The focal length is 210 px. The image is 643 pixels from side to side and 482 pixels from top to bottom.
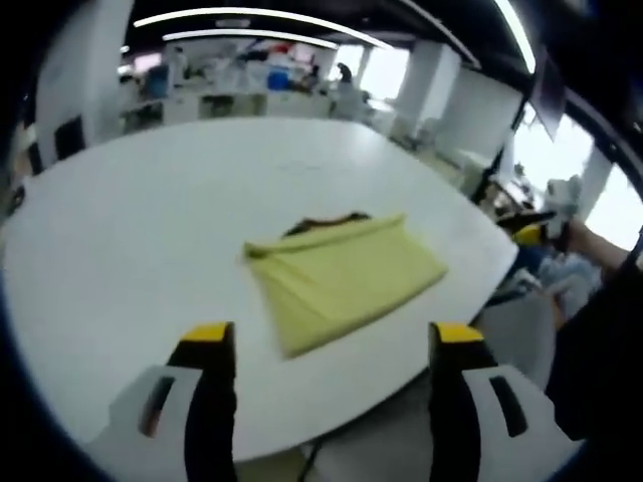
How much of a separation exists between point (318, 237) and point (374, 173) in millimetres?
412

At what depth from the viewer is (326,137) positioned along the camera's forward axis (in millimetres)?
879

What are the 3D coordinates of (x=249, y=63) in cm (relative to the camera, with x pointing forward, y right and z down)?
(163.4, -86.9, -186.8)

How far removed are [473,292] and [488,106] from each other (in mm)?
5058

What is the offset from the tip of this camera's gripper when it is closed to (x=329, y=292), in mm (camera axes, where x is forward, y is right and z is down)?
(192, 1, 35)

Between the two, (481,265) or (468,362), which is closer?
(468,362)

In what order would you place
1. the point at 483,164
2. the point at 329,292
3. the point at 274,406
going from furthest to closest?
the point at 483,164
the point at 329,292
the point at 274,406

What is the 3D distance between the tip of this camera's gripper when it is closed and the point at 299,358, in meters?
0.15

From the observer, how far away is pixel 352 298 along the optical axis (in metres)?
0.32

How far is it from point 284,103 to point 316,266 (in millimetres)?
2358

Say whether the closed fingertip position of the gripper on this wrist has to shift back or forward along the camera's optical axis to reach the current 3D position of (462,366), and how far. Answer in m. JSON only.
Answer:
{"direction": "back", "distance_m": 0.059}

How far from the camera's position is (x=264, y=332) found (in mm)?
248

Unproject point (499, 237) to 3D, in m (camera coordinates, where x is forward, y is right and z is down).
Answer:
(0.623, 0.643, 0.005)

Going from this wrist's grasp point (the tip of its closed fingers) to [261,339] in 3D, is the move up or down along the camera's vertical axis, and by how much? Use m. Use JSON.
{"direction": "down", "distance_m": 0.081}

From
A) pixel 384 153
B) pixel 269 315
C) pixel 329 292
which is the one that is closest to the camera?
pixel 269 315

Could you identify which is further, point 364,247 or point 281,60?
point 281,60

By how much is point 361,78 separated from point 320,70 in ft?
3.87

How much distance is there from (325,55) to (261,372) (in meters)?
6.34

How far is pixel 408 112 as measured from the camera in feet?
12.65

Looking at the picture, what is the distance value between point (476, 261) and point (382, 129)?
9.292 feet

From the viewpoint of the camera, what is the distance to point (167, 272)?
10.28 inches

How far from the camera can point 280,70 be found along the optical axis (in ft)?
6.12

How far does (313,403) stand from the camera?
19.5 cm

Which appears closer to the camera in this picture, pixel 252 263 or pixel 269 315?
pixel 269 315

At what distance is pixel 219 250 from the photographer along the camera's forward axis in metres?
0.32

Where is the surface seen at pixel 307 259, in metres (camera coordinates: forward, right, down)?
(0.350, -0.036, 0.038)

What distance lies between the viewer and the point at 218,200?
41.1 centimetres
